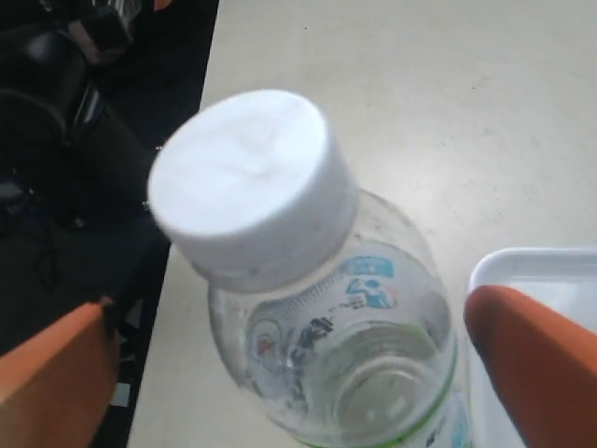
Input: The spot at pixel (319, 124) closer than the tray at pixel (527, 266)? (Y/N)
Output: Y
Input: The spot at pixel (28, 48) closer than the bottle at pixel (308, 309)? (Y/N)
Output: N
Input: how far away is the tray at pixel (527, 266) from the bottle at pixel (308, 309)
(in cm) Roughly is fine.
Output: Best guess: 24 cm.
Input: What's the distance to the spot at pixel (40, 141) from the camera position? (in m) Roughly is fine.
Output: Roughly 0.34 m from the viewpoint.
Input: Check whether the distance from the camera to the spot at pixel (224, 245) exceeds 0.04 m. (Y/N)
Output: Y
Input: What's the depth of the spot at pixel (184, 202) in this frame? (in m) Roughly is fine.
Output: 0.09 m or so.
